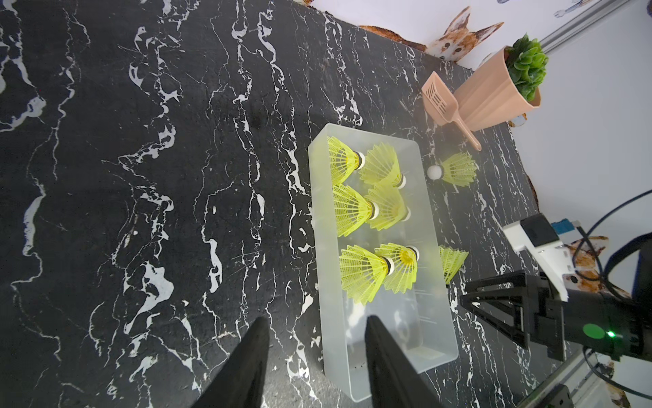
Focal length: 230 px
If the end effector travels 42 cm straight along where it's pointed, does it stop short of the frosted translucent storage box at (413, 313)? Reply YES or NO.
NO
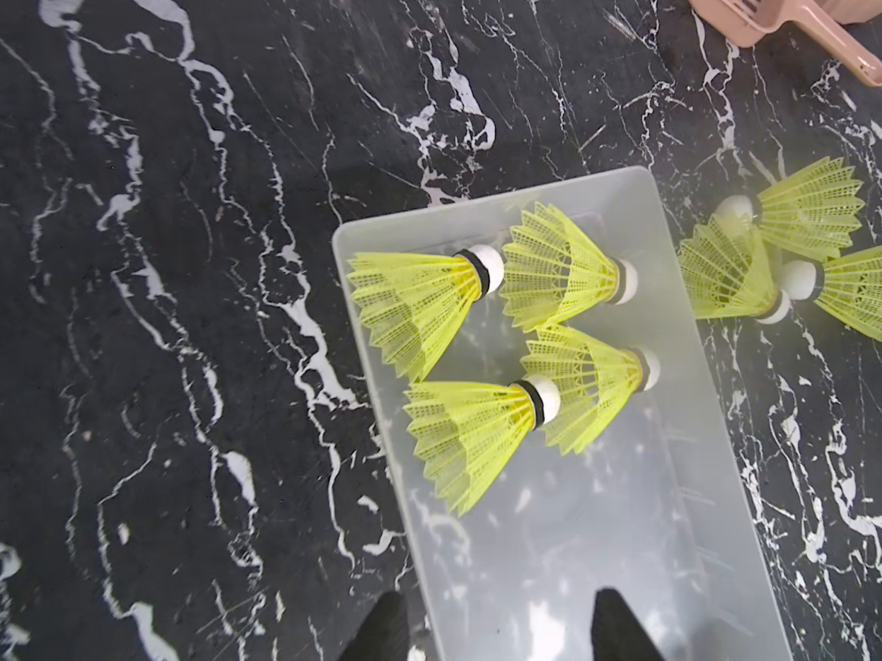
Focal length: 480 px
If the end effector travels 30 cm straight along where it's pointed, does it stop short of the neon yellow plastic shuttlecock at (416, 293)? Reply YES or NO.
NO
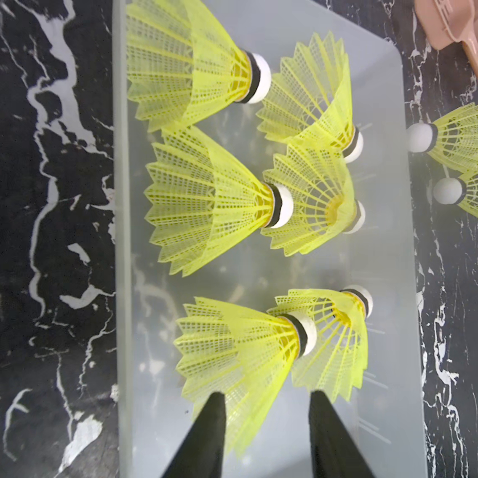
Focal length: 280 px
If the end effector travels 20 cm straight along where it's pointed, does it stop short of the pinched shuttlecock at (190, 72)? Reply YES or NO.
NO
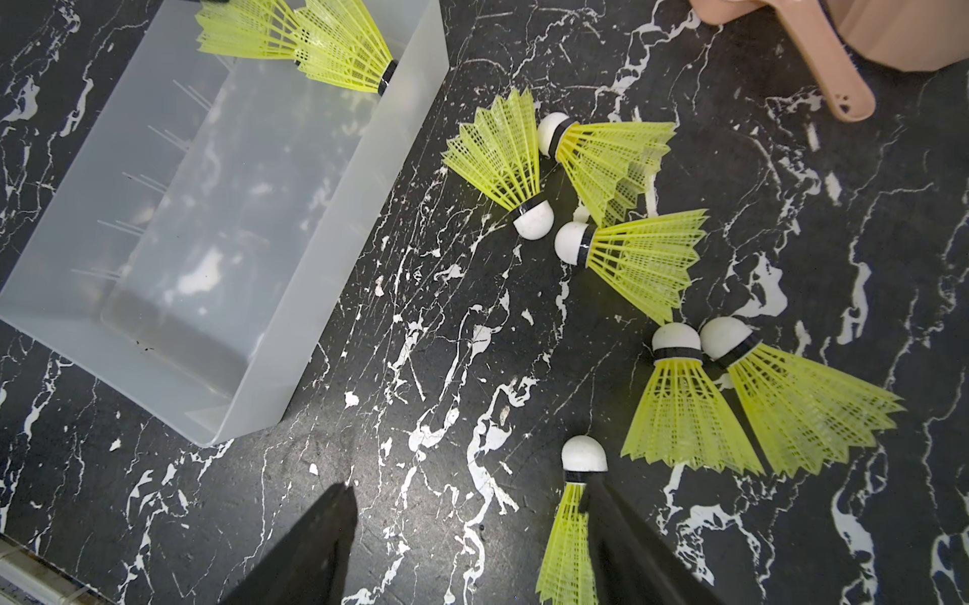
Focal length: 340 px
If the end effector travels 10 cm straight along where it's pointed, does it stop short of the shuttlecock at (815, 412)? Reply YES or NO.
NO
